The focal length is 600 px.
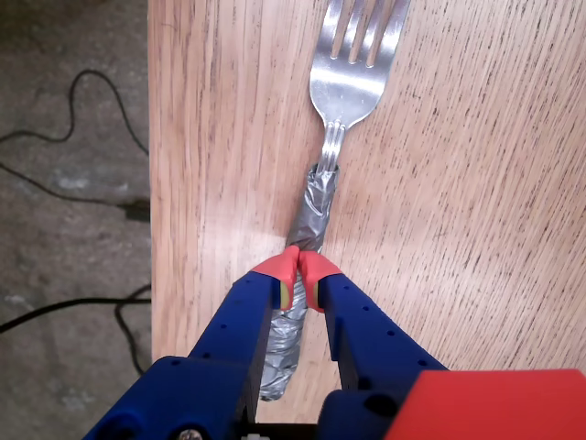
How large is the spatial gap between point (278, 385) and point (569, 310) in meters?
0.121

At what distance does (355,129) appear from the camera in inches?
7.67

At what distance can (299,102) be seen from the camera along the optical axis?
190 mm

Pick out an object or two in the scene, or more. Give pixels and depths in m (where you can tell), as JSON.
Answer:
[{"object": "desk", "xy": [459, 182]}, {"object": "fork", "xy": [321, 188], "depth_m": 0.194}]

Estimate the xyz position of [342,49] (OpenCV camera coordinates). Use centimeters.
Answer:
(0.9, -5.0, 17.9)

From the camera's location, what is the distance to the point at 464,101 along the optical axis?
191 millimetres

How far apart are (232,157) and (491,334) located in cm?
12.8

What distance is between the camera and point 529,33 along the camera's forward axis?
0.180m

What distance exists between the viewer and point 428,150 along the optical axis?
0.199 m

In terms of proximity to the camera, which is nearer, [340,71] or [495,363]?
[340,71]

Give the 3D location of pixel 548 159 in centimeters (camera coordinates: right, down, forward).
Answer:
(8.1, -2.0, 20.2)

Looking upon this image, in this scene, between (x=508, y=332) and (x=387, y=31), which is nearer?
(x=387, y=31)

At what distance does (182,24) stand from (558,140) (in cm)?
12.8

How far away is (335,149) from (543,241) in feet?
0.293

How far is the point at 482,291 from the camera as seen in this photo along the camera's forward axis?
0.231m

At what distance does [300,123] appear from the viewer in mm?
194

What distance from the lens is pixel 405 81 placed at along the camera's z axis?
187 mm
